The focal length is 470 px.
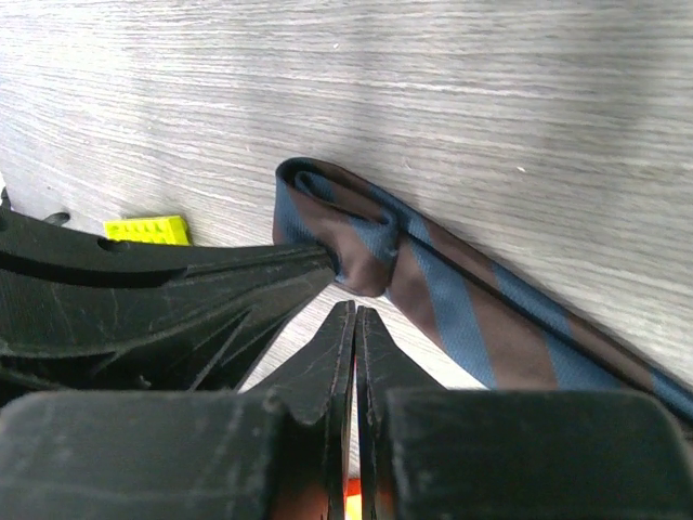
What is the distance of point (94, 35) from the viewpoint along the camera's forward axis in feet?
0.978

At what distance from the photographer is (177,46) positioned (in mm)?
249

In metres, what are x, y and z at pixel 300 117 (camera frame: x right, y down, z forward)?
(-0.020, -0.064, 0.211)

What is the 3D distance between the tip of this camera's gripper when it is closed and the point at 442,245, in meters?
0.053

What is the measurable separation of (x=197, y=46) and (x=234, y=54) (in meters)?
0.029

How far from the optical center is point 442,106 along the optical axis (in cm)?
16.6

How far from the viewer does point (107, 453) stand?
32 mm

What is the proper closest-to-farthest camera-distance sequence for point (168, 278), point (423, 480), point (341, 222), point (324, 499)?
point (423, 480)
point (324, 499)
point (168, 278)
point (341, 222)

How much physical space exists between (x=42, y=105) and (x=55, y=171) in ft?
0.189

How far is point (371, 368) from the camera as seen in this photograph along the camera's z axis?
90mm

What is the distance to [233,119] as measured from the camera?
9.50 inches

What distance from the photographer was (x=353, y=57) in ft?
0.599

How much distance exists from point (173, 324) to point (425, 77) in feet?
0.389

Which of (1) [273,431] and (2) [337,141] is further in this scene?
(2) [337,141]

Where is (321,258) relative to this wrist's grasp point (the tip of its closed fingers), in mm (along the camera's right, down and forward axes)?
(-12, -18, 37)

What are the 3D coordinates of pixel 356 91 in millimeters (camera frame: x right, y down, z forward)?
(4, -67, 187)

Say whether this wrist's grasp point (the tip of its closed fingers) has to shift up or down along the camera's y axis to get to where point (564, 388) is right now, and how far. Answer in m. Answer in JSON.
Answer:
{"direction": "down", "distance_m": 0.029}

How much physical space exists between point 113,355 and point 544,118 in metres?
0.148

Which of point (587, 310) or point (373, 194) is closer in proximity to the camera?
point (587, 310)

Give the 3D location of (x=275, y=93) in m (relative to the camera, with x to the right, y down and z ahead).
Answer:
(-0.032, -0.076, 0.216)

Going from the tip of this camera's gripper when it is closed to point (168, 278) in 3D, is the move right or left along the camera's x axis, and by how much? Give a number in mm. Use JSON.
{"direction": "left", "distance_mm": 60}

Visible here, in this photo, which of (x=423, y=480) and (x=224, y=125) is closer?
(x=423, y=480)

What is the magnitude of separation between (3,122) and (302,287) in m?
0.438

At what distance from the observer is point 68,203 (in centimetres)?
42.3

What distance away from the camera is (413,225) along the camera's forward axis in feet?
0.616

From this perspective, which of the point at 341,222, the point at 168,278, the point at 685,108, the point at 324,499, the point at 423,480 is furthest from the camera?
the point at 341,222
